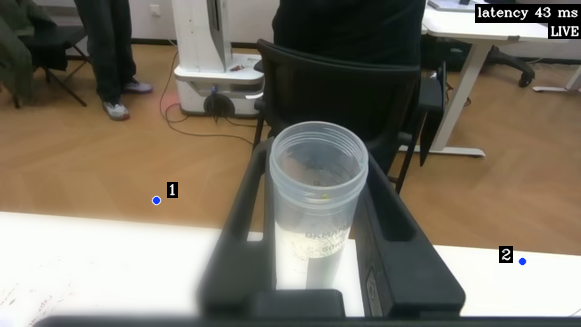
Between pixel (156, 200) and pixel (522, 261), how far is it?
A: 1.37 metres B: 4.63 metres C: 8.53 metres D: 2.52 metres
A
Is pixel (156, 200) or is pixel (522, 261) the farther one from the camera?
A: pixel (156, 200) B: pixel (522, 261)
A
